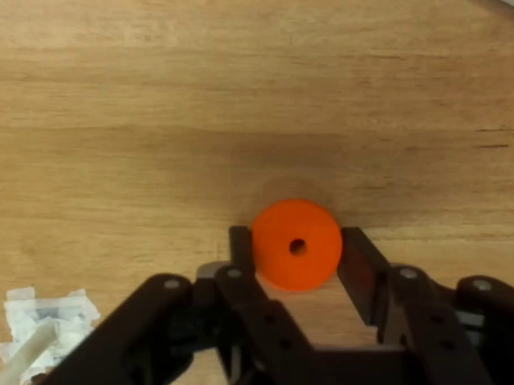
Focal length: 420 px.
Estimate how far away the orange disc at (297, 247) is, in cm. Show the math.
Physical size ≈ 3.5 cm
Edges: (295, 199), (299, 291)
Size in the image = √((299 - 295)² + (291 - 199)²) = 92 px
Depth = focal length × physical size / size in the image = 420 × 3.5 / 92 = 16.0 cm
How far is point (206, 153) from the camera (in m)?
0.17
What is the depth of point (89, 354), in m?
0.09
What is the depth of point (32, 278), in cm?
18.2
